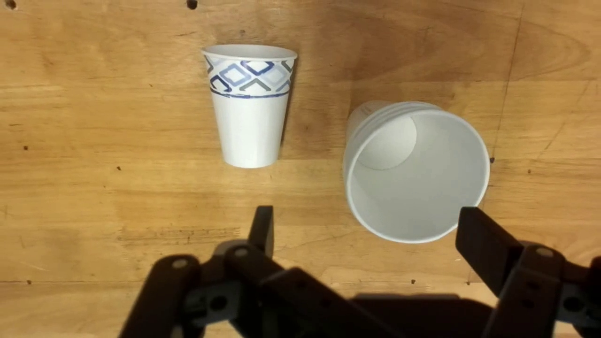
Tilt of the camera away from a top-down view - 21°
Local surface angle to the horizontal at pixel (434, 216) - 77°
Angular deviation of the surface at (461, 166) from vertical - 12°
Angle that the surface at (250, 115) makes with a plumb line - 70°
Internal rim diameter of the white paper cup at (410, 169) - 0.083 m
